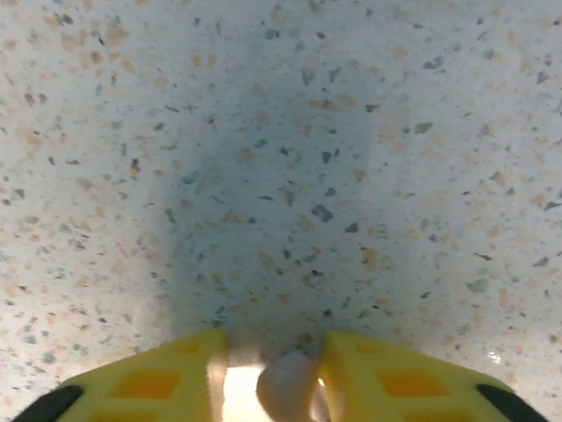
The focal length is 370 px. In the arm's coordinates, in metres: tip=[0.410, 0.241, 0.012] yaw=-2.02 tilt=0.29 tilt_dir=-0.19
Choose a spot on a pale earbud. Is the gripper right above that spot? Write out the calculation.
Pale earbud: at (288, 391)
Spot straight below the gripper: (276, 347)
Error right in the picture ≈ 0.003 m
Error up in the picture ≈ -0.008 m
Picture right, in the arm's axes = (cos(yaw), sin(yaw)) = (cos(-2.02), sin(-2.02)) = (-0.434, -0.901)
Picture up, in the arm's axes = (-sin(yaw), cos(yaw)) = (0.901, -0.434)
Move = error right × picture right + error up × picture up = 0.003 × (-0.434, -0.901) + (-0.008) × (0.901, -0.434) = (-0.009, 0.001) m
Goal = tip + move = (0.410, 0.241) + (-0.009, 0.001) = (0.401, 0.242) m
Distance to move = √((-0.009)² + 0.001²) = 0.009 m
Lined up (within 0.02 m)? 0.009 < 0.02, so yes
